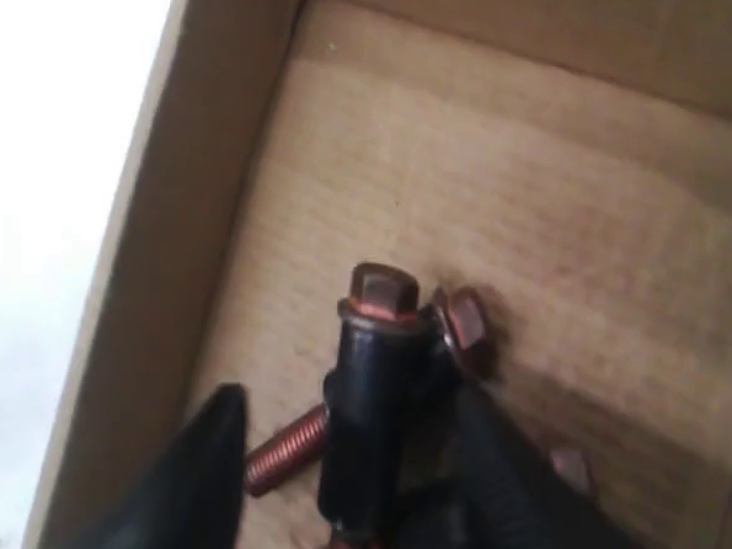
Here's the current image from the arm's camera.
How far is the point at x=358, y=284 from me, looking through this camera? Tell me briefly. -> It's 11.9 cm away.
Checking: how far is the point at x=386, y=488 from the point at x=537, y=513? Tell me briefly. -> Looks like 4.8 cm.
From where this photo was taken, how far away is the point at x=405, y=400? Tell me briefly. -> Approximately 12.1 cm.
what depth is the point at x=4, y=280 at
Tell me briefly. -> Its depth is about 21.5 cm.
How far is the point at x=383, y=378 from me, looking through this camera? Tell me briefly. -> Around 11.6 cm.
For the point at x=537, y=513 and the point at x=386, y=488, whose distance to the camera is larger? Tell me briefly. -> My answer is the point at x=386, y=488.
